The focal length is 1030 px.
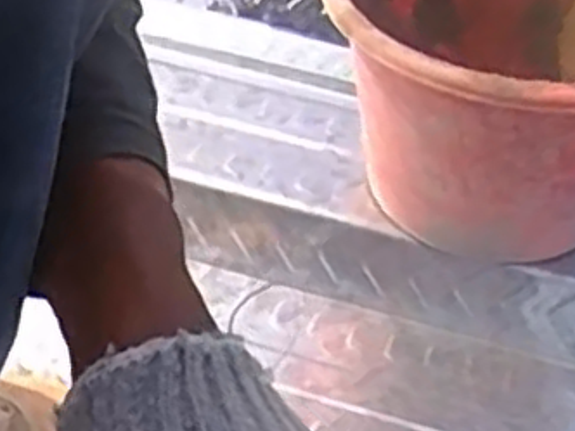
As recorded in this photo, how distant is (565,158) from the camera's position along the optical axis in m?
0.584

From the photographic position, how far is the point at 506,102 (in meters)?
0.534

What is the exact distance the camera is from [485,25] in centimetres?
73.8

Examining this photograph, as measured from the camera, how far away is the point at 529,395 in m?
0.639

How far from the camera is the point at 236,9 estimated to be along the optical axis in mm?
968

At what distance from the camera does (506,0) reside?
72.3 centimetres

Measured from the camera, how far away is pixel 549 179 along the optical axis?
591 mm

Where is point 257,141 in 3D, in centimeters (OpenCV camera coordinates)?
(-2.1, -5.4, 74.7)

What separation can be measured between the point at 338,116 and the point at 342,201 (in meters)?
0.097

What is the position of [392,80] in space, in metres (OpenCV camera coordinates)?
(0.060, -0.077, 0.586)

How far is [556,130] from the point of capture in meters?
0.566

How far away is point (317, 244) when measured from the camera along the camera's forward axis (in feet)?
2.304

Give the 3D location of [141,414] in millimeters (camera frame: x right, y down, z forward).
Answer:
(-34, 46, 235)
